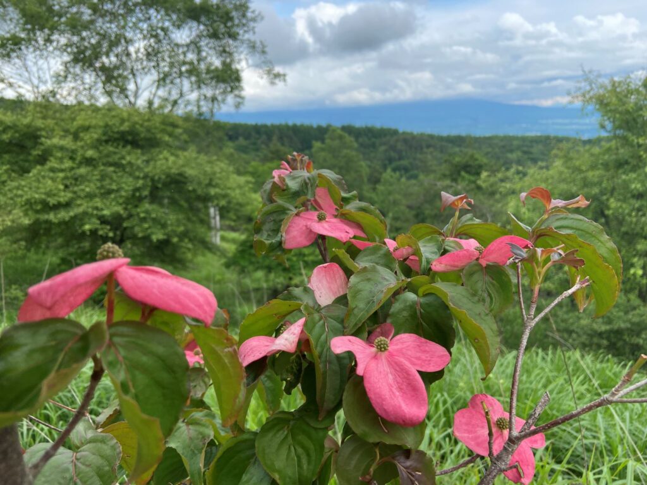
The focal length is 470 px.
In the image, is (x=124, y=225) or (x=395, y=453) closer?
(x=395, y=453)

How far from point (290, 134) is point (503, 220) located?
1843 centimetres

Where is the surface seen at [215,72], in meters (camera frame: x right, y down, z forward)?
(-2.58, -4.08, 11.38)

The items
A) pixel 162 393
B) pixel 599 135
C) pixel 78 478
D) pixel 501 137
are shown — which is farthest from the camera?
pixel 501 137

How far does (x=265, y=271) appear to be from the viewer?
8.35m

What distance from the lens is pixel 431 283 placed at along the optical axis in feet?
1.37

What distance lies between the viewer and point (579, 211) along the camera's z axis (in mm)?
7504

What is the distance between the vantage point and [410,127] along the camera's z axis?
29719 millimetres

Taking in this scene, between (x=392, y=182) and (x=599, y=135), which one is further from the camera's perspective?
(x=392, y=182)

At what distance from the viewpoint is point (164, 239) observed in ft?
24.0

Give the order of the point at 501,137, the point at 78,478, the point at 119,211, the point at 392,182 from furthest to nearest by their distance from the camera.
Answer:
1. the point at 501,137
2. the point at 392,182
3. the point at 119,211
4. the point at 78,478

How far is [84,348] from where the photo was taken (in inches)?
9.3

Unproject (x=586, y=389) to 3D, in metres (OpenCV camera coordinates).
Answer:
(1.10, 0.62, 2.00)

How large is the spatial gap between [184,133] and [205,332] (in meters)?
10.3

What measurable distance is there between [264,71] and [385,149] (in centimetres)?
1584

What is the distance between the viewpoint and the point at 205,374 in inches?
23.9

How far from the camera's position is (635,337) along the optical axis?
237 inches

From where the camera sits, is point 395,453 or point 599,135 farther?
point 599,135

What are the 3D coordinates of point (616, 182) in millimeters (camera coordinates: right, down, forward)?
(4773, -983, 7734)

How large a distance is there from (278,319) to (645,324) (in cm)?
689

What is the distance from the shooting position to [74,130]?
22.6 feet

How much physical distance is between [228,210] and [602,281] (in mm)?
7443

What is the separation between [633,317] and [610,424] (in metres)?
5.38
